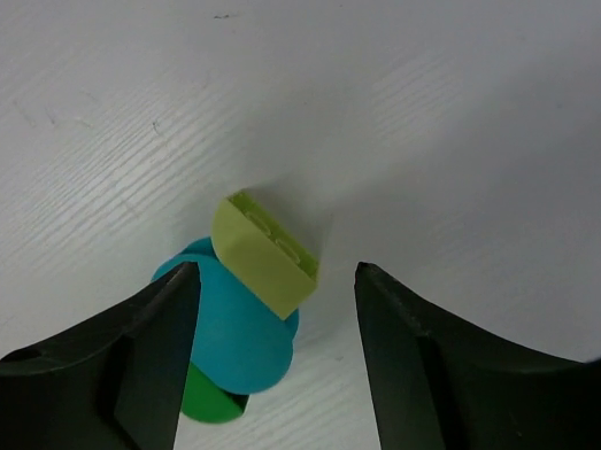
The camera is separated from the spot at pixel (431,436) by 0.08 m.
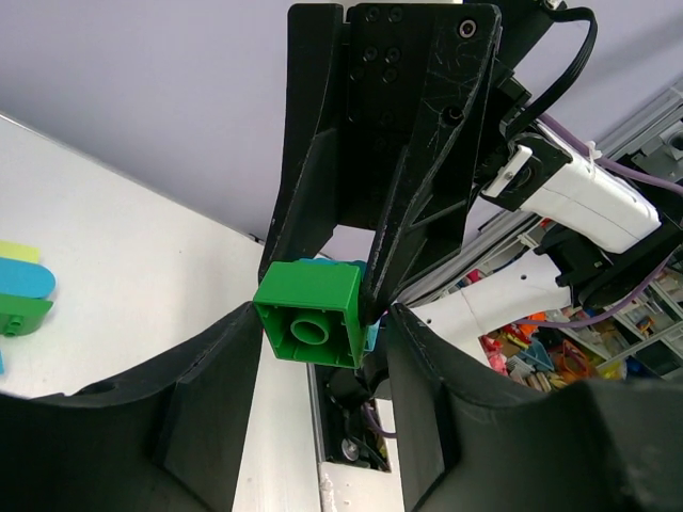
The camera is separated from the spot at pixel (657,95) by 0.66 m.
